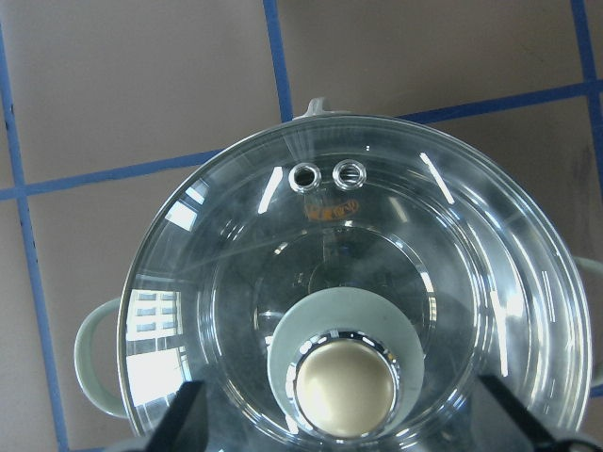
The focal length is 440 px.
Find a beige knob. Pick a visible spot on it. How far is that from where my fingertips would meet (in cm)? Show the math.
Where the fingertips would meet: at (336, 386), depth ≈ 16.0 cm
Beige knob: at (344, 385), depth ≈ 16.5 cm
Forward = object depth − fingertip depth = 16.5 − 16.0 = 0.5 cm
Right of the fingertips ≈ 0.3 cm
Down from the fingertips ≈ 0.2 cm
Total distance = √(forward² + right² + down²) = √(0.5² + 0.3² + 0.2²) = 0.6 cm
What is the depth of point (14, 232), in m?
0.383
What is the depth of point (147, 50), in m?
0.370
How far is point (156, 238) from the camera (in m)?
0.236
